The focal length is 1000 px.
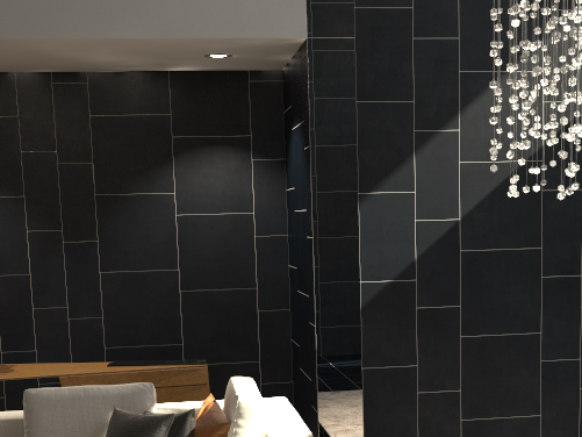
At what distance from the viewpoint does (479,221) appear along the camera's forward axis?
652 cm

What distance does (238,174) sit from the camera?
7.62 meters

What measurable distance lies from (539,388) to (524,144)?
83.2 inches

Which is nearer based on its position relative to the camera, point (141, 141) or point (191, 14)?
point (191, 14)

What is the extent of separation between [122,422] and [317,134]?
2.27m

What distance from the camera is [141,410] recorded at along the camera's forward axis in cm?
532

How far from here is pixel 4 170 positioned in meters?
7.41

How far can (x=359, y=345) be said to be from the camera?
252 inches

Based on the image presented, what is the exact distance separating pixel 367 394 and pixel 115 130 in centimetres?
272

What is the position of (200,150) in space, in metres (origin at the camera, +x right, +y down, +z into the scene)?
(-0.66, -0.48, 7.59)

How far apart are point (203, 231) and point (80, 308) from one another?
1.08m

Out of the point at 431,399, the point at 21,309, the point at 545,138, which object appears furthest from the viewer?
the point at 21,309

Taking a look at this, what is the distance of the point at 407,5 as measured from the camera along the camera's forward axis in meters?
6.46

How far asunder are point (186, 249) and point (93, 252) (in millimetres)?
680

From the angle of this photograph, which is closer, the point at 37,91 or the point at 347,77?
the point at 347,77

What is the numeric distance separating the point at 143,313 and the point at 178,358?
43cm

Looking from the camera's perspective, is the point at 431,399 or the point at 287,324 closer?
the point at 431,399

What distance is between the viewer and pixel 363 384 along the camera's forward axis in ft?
21.1

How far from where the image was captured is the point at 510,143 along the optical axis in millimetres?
5920

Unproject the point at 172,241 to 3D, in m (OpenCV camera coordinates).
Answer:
(-0.88, 0.18, 7.56)

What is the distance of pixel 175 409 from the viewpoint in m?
5.53

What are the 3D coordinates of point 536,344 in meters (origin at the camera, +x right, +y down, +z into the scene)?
(1.63, 0.83, 6.56)

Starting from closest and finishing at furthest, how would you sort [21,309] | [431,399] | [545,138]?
[545,138] < [431,399] < [21,309]
